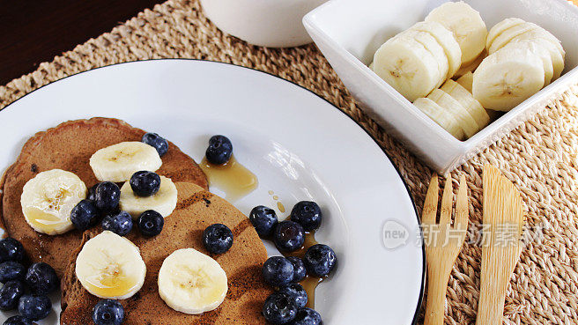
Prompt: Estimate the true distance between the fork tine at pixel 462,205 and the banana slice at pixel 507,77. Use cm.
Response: 6.1 centimetres.

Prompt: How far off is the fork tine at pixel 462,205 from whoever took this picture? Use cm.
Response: 40.1 centimetres.

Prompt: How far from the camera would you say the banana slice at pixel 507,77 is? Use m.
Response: 0.394 metres.

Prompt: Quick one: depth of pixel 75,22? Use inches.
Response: 19.7 inches.

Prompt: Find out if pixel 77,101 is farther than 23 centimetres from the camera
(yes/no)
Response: Yes.

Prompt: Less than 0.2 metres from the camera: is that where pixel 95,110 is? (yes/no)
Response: No.

